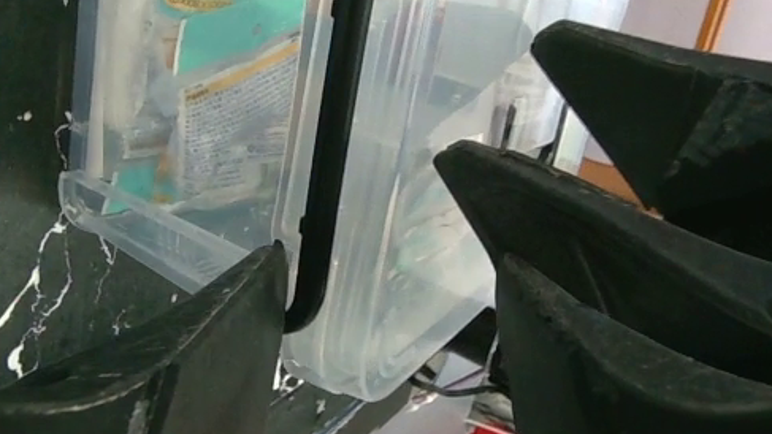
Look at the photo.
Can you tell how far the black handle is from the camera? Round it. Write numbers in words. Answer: Twelve centimetres.
